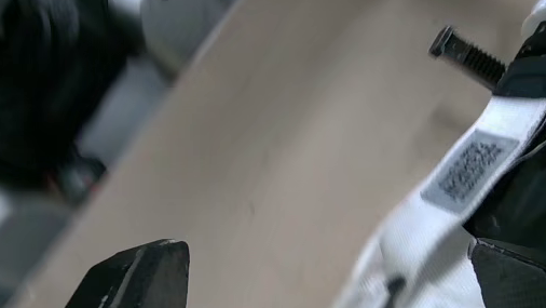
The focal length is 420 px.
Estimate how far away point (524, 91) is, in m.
0.17
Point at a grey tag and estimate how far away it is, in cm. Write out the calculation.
Location: (458, 182)
Edges: (437, 206), (496, 135)
Apparent size = √((496 - 437)² + (206 - 135)²) = 92 px
Real size ≈ 3.7 cm
Distance from the camera = focal length × real size / apparent size = 420 × 3.7 / 92 = 16.9 cm
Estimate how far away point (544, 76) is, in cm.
16.5
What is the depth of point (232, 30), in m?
0.23
